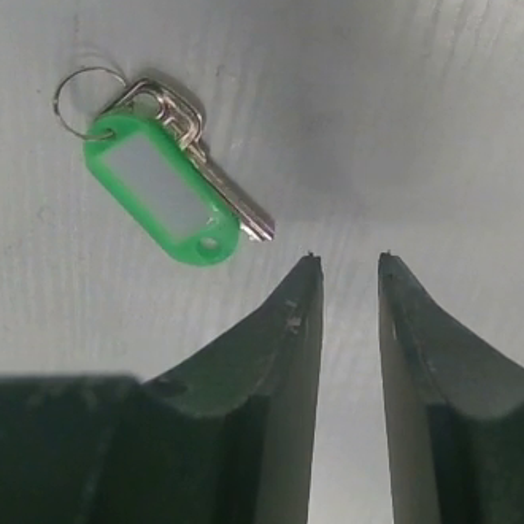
1. Next: overall length of the green tag near (138, 162).
a) 0.034 metres
b) 0.049 metres
c) 0.070 metres
b
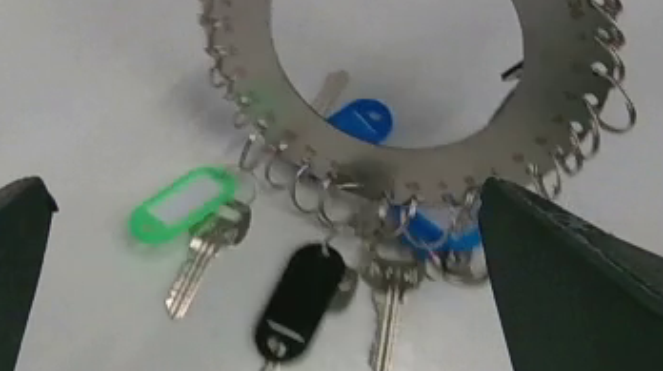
2. Next: overall length of the small black-headed key near (309, 284).
a) 0.027 metres
b) 0.048 metres
c) 0.015 metres
b
